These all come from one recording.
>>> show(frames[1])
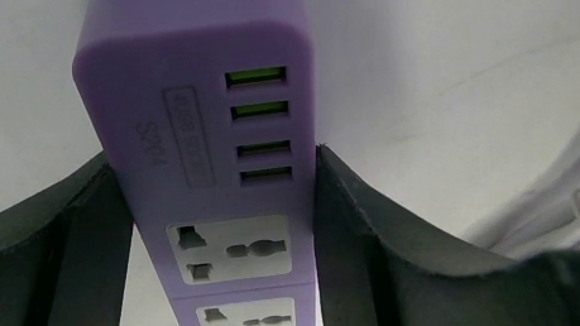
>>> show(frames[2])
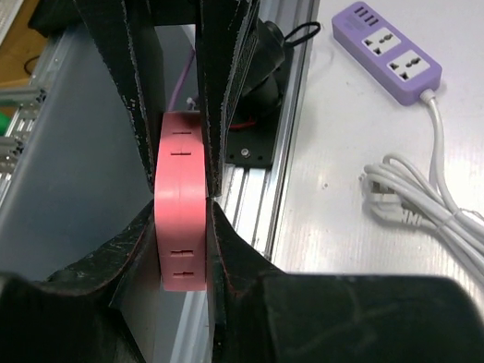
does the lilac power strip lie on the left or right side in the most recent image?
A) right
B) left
A
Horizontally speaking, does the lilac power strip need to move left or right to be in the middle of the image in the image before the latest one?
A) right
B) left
A
